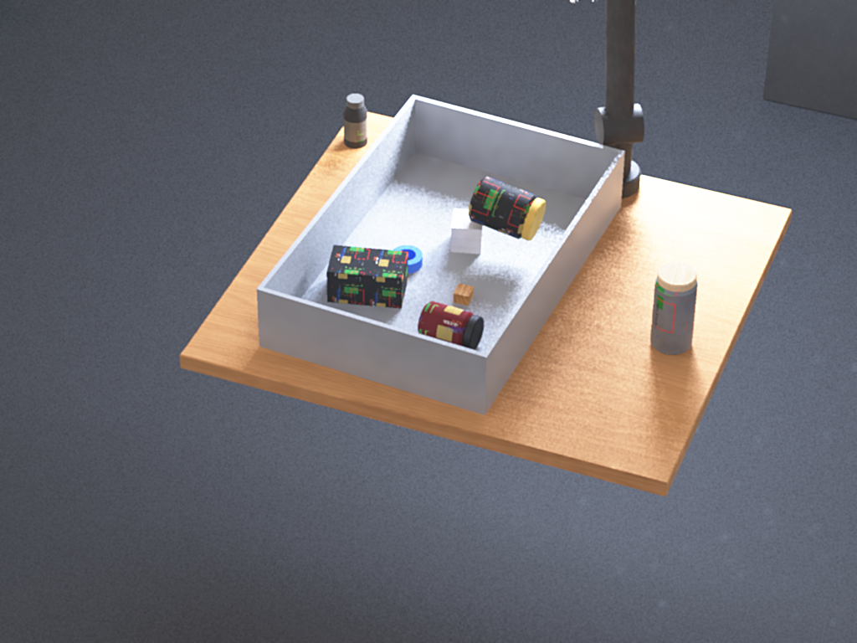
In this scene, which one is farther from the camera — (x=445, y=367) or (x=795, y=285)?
(x=795, y=285)

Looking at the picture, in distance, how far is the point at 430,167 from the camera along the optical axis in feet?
14.647

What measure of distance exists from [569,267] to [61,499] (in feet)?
4.072

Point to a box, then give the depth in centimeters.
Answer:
(366, 276), 412.6 centimeters

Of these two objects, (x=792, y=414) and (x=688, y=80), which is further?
(x=688, y=80)

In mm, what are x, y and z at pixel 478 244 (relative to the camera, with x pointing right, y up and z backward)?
(85, 130, -4262)

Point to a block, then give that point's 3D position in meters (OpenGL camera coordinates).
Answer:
[463,294], at (0.058, 0.045, -4.160)

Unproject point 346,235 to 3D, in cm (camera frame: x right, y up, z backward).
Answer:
(-14.0, 14.7, -429.8)

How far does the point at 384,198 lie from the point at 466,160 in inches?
6.82

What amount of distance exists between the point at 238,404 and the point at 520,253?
1006 mm

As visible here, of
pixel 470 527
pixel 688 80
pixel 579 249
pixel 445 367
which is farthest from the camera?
pixel 688 80

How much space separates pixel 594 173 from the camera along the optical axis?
14.289 ft

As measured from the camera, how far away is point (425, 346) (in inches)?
154.65

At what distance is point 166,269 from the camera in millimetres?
5413

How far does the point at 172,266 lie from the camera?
17.783 ft

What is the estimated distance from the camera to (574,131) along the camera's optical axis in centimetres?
582.0

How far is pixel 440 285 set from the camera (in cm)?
420.8

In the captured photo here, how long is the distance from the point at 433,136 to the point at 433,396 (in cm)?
65.0

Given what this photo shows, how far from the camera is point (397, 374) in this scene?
13.096 feet
